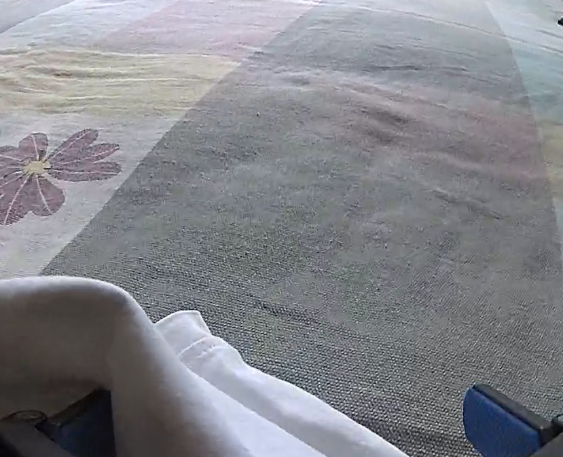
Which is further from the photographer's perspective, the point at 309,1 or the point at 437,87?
the point at 309,1

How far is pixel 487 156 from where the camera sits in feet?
0.999

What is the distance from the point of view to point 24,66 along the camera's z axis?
424 mm

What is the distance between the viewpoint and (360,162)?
290 millimetres

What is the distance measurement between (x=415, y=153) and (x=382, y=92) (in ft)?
0.294

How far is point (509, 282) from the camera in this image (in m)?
0.216

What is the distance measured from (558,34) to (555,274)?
58.5 centimetres

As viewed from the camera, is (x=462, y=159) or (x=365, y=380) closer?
(x=365, y=380)

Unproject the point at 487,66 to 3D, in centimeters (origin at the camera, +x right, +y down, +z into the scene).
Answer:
(19.5, -15.9, 44.1)

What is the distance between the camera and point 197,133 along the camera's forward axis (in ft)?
1.024

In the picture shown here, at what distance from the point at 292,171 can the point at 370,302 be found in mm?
101

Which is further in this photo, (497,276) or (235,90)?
(235,90)

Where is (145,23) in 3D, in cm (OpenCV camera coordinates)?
(-15.1, -22.9, 51.5)

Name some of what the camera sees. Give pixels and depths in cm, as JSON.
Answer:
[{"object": "shirt", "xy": [64, 319], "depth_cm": 9.8}]

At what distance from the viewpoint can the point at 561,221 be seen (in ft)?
0.838

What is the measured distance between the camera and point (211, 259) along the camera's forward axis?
224 millimetres

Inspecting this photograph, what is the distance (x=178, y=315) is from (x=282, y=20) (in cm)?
43.0

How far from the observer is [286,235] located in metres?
0.237
